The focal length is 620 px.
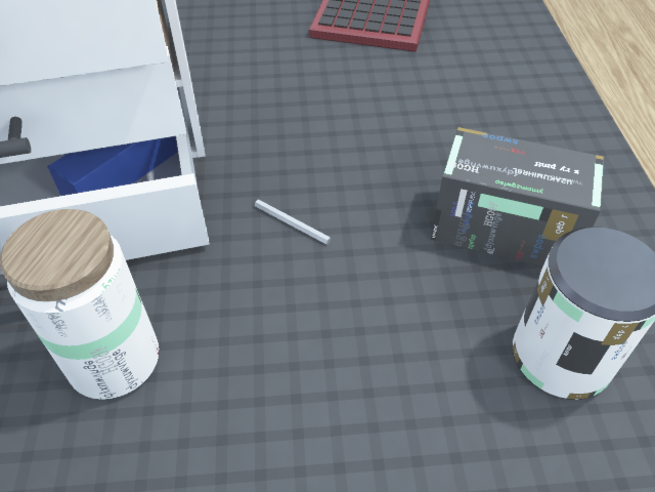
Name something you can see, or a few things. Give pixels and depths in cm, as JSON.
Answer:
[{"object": "jar", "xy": [81, 301], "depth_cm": 36.4}, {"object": "box", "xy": [515, 195], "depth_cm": 47.9}, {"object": "can", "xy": [585, 312], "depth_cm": 37.3}]

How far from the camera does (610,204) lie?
0.574 meters

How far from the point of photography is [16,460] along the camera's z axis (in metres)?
0.423

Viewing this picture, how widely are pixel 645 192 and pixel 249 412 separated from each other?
1.363 feet

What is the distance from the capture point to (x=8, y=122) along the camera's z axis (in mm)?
452

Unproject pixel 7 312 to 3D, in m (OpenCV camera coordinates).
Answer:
(-0.256, 0.053, 0.500)

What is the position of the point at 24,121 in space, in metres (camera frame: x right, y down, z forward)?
(-0.221, -0.090, 0.454)

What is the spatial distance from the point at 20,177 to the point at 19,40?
0.767 ft

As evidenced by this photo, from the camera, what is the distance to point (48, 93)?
1.452ft

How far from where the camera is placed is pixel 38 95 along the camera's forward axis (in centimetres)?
44.2

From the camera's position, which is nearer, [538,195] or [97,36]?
[97,36]

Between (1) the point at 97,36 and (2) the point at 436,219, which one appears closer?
(1) the point at 97,36

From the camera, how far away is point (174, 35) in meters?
0.515

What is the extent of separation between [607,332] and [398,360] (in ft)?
0.499

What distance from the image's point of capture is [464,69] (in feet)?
2.333

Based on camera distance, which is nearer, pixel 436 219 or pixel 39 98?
pixel 39 98

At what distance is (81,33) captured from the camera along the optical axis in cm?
38.8

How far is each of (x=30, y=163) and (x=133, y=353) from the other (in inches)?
10.83
